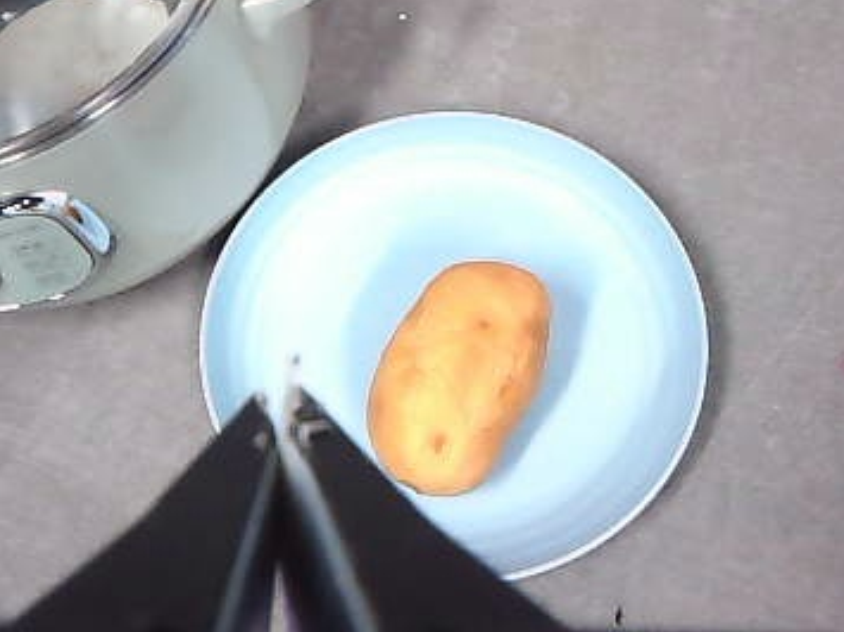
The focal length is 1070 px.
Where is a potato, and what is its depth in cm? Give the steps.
Position in the image: (462, 364)
Edges: (393, 335), (524, 412)
Apparent size = √((524 − 393)² + (412 − 335)²) = 152 px
True size ≈ 5.5 cm
Depth = focal length × true size ÷ apparent size = 1070 × 5.5 ÷ 152 = 38.7 cm
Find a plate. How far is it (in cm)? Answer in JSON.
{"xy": [402, 198], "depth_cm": 48.0}
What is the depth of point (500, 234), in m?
0.467
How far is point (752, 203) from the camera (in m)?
0.456
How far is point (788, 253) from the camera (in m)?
0.443
